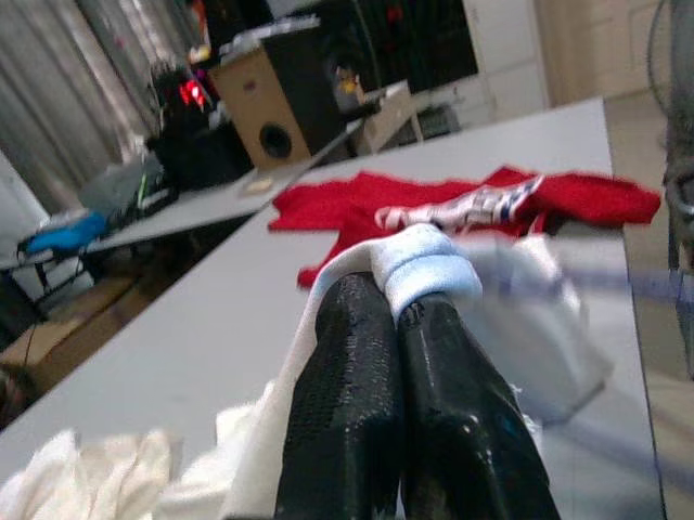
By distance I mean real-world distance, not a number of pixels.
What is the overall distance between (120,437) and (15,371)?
97.3cm

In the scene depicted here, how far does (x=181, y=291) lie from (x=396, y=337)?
73.8cm

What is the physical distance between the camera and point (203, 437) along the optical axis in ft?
1.33

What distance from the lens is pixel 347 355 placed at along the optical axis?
0.07m

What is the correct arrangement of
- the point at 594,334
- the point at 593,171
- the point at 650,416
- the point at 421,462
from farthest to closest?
the point at 593,171 > the point at 594,334 > the point at 650,416 > the point at 421,462

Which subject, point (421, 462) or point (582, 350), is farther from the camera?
point (582, 350)

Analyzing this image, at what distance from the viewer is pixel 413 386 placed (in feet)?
0.21

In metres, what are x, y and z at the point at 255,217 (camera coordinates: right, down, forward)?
(-0.202, -0.094, 0.946)

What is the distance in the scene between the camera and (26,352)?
1.14 meters

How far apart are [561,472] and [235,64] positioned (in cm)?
120.3

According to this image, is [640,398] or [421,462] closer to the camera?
[421,462]

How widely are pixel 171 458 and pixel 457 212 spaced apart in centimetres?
40.9

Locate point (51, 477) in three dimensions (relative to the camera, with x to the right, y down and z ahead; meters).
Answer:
(-0.266, 0.194, 0.392)

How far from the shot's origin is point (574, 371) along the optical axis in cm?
27.3

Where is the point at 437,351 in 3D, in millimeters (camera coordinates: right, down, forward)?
(13, 13, 65)

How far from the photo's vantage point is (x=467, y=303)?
0.09 m

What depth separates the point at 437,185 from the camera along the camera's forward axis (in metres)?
0.66

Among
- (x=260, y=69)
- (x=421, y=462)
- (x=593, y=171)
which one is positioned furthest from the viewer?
(x=260, y=69)

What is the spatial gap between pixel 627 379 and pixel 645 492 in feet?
0.26

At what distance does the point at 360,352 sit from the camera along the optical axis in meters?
0.07

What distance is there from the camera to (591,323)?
1.135 feet

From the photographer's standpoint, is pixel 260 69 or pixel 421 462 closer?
pixel 421 462
